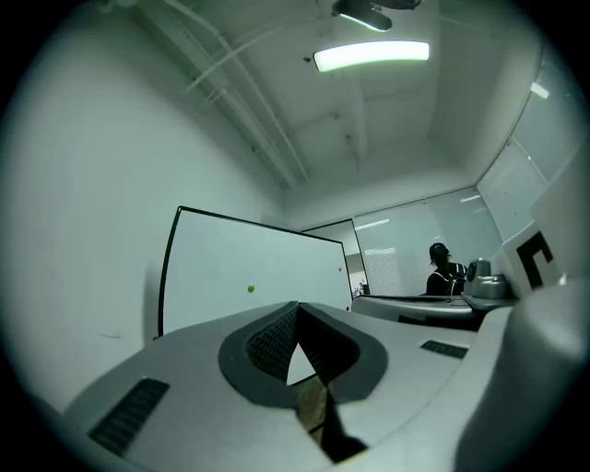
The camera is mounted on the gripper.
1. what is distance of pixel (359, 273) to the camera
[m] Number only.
2.03
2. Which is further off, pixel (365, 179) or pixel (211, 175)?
pixel (365, 179)
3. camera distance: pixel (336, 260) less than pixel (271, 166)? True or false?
True
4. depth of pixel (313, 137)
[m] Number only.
2.12
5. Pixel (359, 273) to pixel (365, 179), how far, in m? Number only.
1.73
